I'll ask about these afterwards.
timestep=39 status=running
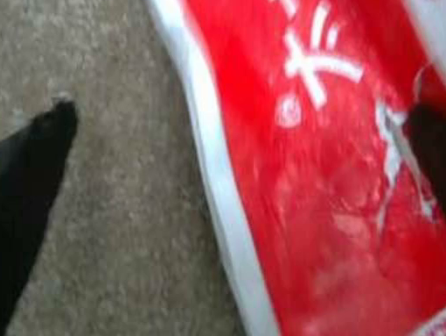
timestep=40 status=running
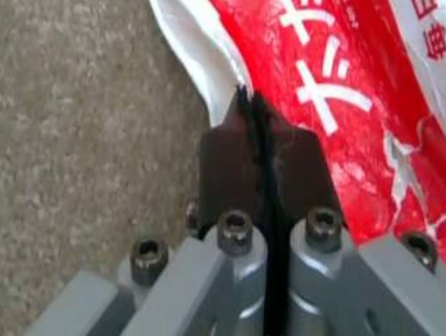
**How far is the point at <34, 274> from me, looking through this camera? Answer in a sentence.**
In camera coordinates, the point at <34, 274> has a depth of 13.2 cm.

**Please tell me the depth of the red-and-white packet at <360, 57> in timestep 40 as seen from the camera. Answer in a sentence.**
Measured from the camera, the red-and-white packet at <360, 57> in timestep 40 is 15.2 cm away.

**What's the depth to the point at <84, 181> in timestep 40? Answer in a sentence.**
The point at <84, 181> in timestep 40 lies at roughly 14.0 cm from the camera.

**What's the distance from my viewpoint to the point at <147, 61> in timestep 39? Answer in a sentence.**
The distance from the camera to the point at <147, 61> in timestep 39 comes out to 15.1 cm.

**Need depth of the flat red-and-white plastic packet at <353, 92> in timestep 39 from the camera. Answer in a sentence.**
The range from the camera to the flat red-and-white plastic packet at <353, 92> in timestep 39 is 12.2 cm.

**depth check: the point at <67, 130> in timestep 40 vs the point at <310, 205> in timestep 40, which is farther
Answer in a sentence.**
Of the point at <67, 130> in timestep 40 and the point at <310, 205> in timestep 40, the more distant from the viewpoint is the point at <67, 130> in timestep 40.

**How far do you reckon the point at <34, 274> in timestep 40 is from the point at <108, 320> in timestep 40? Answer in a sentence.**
Taking depth into account, the point at <34, 274> in timestep 40 and the point at <108, 320> in timestep 40 are 6.9 cm apart.

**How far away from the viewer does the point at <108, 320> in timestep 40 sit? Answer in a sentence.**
The point at <108, 320> in timestep 40 has a depth from the camera of 7.5 cm.

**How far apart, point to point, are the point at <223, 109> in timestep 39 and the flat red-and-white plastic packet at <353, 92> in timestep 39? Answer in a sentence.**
The point at <223, 109> in timestep 39 and the flat red-and-white plastic packet at <353, 92> in timestep 39 are 3.7 cm apart.

